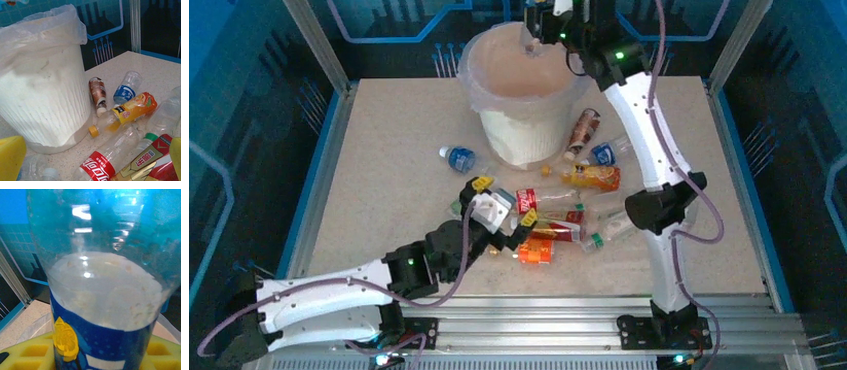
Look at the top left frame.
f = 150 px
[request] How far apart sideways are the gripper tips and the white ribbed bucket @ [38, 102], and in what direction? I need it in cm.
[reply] left by 11.3 centimetres
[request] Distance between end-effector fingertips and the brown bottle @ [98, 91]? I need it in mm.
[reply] 408 millimetres
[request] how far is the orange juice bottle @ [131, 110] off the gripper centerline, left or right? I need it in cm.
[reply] right by 9.1 centimetres
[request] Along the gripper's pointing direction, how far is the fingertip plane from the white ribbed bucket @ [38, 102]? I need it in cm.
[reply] 17.1 centimetres
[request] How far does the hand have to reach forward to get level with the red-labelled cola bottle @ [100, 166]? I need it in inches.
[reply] 4.6 inches
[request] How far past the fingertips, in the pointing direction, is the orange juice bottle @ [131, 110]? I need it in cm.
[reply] 26.1 centimetres
